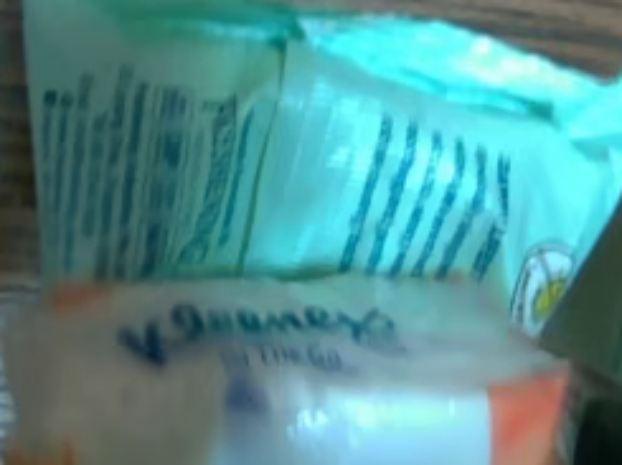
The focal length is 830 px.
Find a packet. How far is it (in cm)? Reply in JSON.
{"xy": [280, 141], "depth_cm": 8.9}
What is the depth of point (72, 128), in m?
0.092
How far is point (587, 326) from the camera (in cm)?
11.9
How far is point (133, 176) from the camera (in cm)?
9.0
